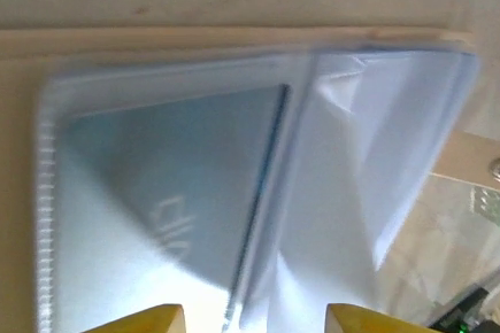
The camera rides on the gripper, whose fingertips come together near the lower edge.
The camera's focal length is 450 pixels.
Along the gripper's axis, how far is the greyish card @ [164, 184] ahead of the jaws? approximately 1.9 cm
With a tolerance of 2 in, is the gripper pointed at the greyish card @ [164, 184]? yes
